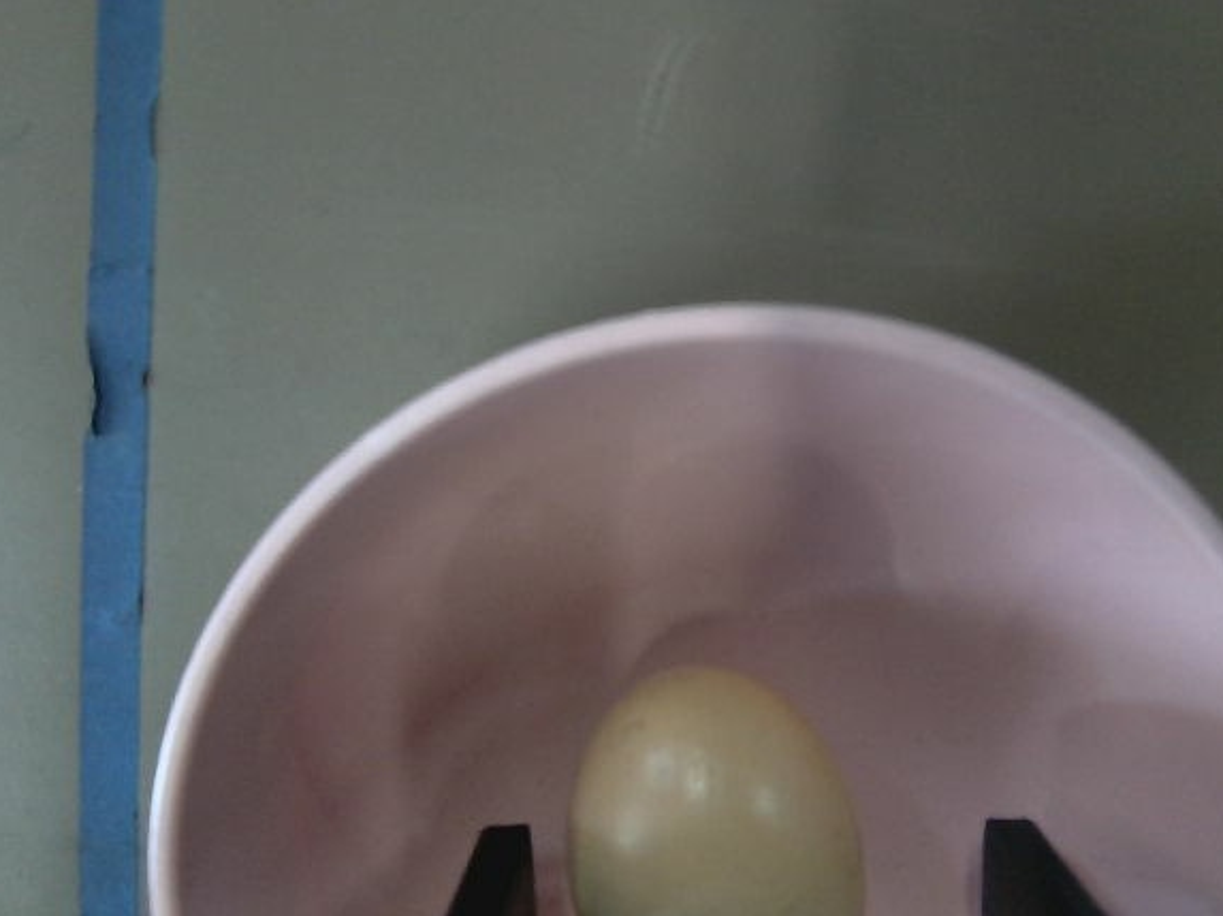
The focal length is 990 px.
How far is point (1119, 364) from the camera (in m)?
0.161
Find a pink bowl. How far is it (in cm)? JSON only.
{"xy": [852, 509], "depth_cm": 14.8}
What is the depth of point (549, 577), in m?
0.152
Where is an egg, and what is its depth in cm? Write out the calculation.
Location: (716, 865)
Edges: (568, 844), (859, 844)
Apparent span = 859 − 568 = 291 px
Physical span ≈ 4.1 cm
Depth = focal length × physical span / apparent span = 990 × 4.1 / 291 = 13.9 cm
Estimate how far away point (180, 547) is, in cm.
16.3
